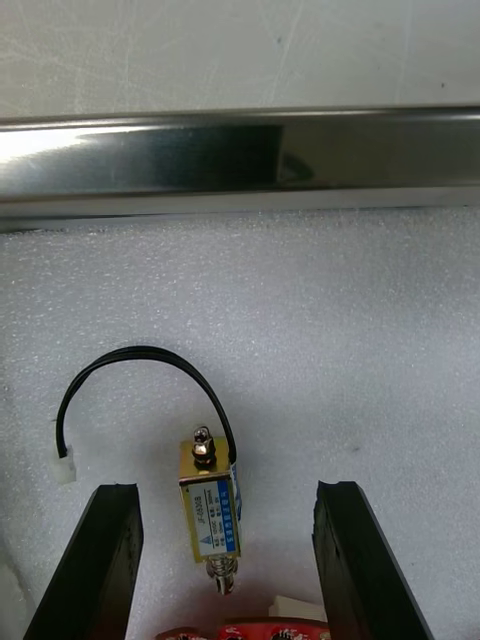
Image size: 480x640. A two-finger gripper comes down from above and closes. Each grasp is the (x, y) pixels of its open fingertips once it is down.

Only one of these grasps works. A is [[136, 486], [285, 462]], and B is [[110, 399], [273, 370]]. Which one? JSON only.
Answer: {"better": "A", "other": "misses"}

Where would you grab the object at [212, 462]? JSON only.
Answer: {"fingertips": [[146, 477], [275, 464]]}

